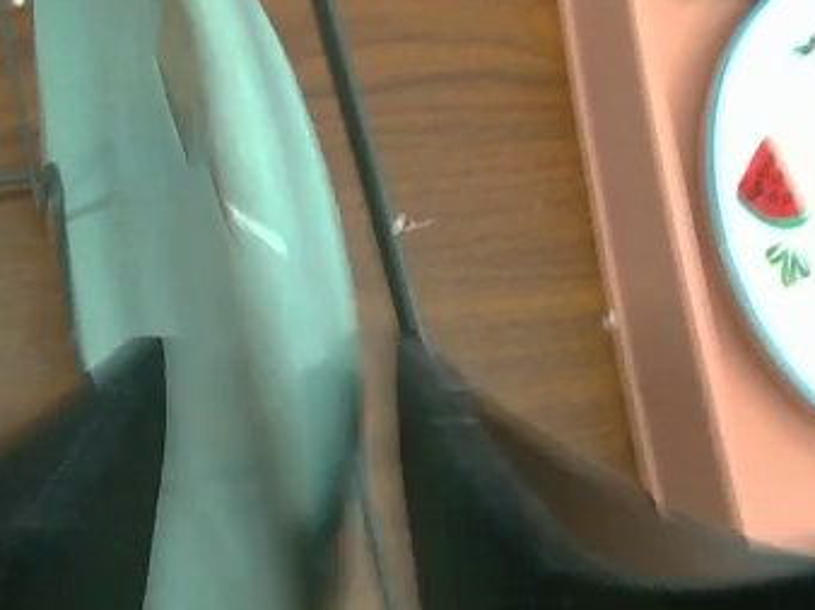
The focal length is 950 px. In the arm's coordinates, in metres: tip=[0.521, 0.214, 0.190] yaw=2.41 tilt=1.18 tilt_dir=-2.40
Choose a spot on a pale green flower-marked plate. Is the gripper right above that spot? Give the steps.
Pale green flower-marked plate: pixel (206, 230)
Where the gripper would land: (278, 358)
Gap right in the picture ≈ -0.013 m
Gap up in the picture ≈ 0.016 m
Picture right, in the arm's axes = (cos(yaw), sin(yaw)) = (cos(2.41), sin(2.41)) = (-0.744, 0.668)
Picture up, in the arm's axes = (-sin(yaw), cos(yaw)) = (-0.668, -0.744)
Move = gap right × picture right + gap up × picture up = -0.013 × (-0.744, 0.668) + 0.016 × (-0.668, -0.744) = (-0.001, -0.021) m
Target = tip + move = (0.521, 0.214) + (-0.001, -0.021) = (0.520, 0.193) m
Distance to move = √((-0.001)² + (-0.021)²) = 0.021 m
Lined up (within 0.02 m)? 0.021 ≥ 0.02, so no
